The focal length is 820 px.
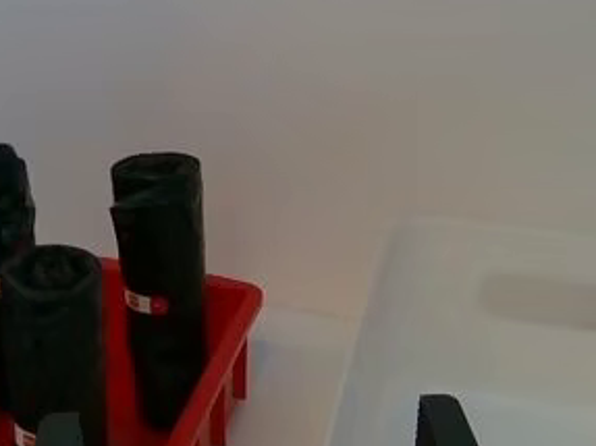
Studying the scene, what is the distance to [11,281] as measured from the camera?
1.032 ft

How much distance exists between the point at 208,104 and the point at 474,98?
0.177m

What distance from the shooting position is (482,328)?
0.507 m

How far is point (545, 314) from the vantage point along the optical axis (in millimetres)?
498

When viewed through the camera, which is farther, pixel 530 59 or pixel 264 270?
pixel 264 270

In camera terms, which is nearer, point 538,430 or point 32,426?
point 32,426

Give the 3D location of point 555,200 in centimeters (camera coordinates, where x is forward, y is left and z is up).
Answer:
(53.5, -16.3, 1.5)

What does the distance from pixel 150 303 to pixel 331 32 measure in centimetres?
21.1

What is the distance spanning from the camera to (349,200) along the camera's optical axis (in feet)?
1.866

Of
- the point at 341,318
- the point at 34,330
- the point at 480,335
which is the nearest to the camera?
the point at 34,330

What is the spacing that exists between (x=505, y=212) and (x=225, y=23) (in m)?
0.222

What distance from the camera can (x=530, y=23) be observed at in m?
0.492

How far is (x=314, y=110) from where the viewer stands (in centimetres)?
54.6

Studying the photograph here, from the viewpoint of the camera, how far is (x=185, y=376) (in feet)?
1.487

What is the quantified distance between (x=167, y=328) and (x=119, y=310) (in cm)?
8.9

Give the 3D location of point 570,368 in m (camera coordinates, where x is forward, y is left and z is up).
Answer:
(0.503, -0.160, -0.085)

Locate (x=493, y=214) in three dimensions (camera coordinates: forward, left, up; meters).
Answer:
(0.549, -0.127, 0.006)

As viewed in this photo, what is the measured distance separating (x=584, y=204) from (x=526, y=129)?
0.062 meters

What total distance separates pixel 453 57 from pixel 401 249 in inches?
4.96

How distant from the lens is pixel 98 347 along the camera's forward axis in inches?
12.83

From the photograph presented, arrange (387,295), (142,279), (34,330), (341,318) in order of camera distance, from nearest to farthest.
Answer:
(34,330) → (142,279) → (387,295) → (341,318)

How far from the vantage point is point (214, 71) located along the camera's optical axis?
21.64 inches

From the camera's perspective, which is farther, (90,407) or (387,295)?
(387,295)
